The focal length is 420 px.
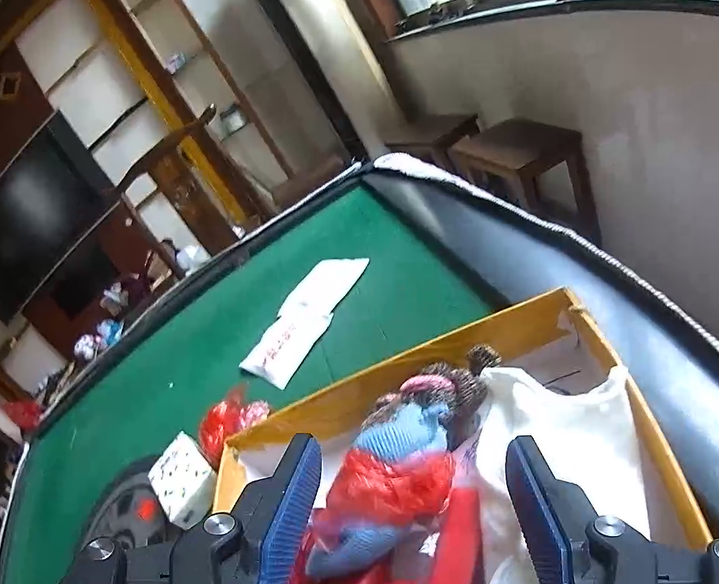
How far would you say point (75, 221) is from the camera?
2210mm

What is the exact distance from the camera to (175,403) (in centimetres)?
41.7

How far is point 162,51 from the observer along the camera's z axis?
1991 millimetres

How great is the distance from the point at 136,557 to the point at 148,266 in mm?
2694

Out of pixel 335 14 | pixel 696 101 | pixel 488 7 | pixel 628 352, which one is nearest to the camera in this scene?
pixel 628 352

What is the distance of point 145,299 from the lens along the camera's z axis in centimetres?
228.0

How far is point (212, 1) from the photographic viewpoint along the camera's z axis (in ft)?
6.206

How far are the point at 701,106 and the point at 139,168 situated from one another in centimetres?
159.7

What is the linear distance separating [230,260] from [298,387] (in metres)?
0.381

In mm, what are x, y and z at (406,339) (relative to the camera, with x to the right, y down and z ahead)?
(35, 35, 314)

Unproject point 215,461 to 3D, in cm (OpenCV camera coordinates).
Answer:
(-10.9, 12.1, 28.3)

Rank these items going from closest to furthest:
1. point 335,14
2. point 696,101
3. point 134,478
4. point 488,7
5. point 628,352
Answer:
point 628,352
point 134,478
point 696,101
point 488,7
point 335,14

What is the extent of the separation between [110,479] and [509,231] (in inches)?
19.15

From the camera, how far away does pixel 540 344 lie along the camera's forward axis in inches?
8.84

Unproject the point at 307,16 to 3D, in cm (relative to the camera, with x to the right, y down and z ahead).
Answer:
(-28.8, -132.9, 171.4)

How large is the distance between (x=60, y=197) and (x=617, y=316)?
2.835m

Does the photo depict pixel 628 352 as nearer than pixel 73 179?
Yes

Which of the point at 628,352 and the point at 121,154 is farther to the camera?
the point at 121,154

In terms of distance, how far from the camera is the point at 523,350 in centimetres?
22.7

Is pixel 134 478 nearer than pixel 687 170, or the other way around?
pixel 134 478

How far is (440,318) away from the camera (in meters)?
0.314

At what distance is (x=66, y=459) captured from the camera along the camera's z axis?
1.596ft

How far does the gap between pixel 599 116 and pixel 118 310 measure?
2.683 meters
